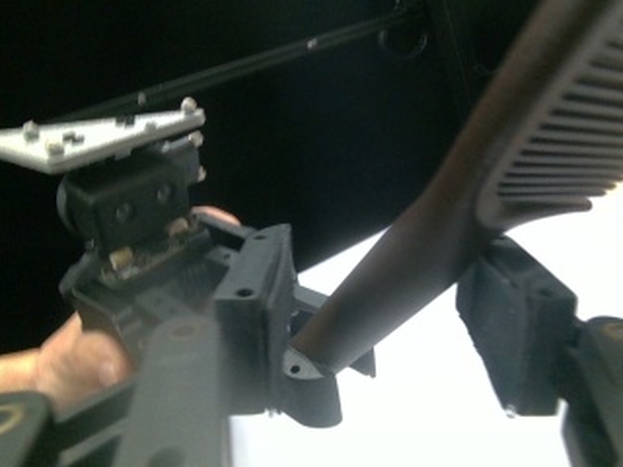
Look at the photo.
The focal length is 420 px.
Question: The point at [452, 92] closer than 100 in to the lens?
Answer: Yes.

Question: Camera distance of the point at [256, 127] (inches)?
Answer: About 49.3 in.

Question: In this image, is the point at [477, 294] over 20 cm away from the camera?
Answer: No.

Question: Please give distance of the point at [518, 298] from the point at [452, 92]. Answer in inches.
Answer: About 63.7 in.

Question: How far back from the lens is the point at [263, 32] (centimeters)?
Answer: About 123.3 cm.

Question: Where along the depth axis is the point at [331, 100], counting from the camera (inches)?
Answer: About 52.8 in.

